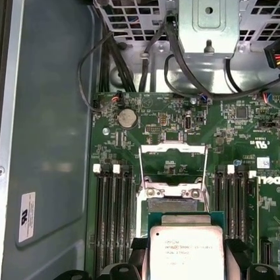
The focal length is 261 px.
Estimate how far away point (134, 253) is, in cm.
13.0
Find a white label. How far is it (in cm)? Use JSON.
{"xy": [27, 216], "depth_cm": 17.0}
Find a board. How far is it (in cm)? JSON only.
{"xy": [272, 141], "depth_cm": 27.6}
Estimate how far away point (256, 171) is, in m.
0.273
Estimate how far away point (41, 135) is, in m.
0.184
